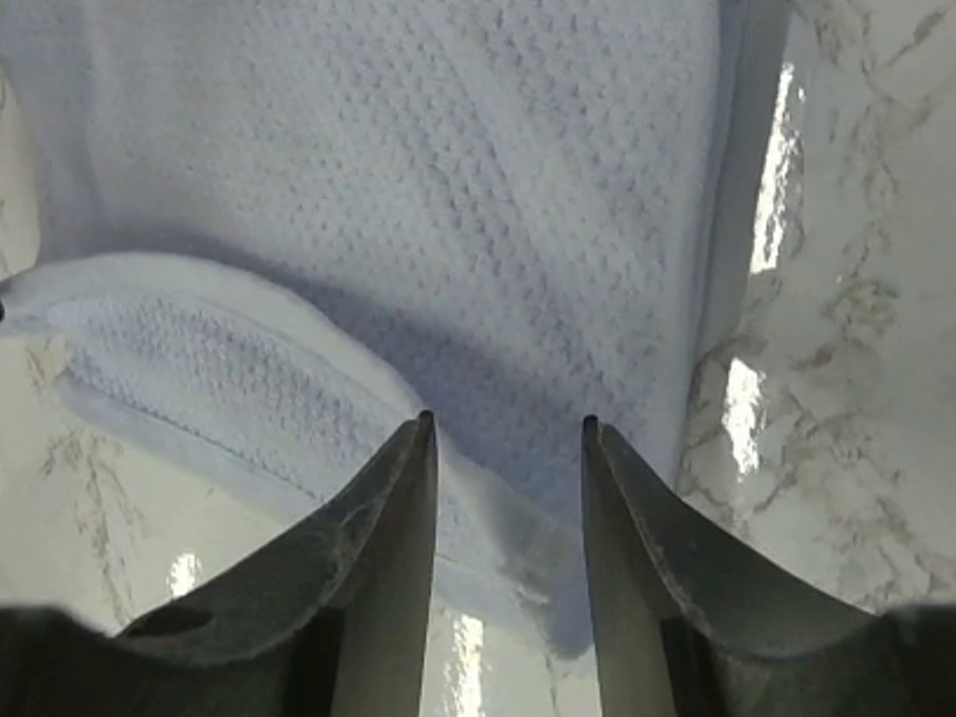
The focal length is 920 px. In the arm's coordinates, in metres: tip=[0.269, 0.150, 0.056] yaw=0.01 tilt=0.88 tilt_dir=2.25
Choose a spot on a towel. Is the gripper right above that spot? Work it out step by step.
Towel: pixel (359, 26)
Spot straight below the gripper: (612, 394)
Gap right in the picture ≈ -0.062 m
Gap up in the picture ≈ 0.072 m
Picture right, in the arm's axes = (cos(yaw), sin(yaw)) = (cos(0.01), sin(0.01)) = (1.000, 0.010)
Picture up, in the arm's axes = (-sin(yaw), cos(yaw)) = (-0.010, 1.000)
Move = gap right × picture right + gap up × picture up = -0.062 × (1.000, 0.010) + 0.072 × (-0.010, 1.000) = (-0.063, 0.071) m
Target = tip + move = (0.269, 0.150) + (-0.063, 0.071) = (0.206, 0.221) m
Distance to move = √((-0.063)² + 0.071²) = 0.095 m
Lined up (within 0.02 m)? 0.095 ≥ 0.02, so no
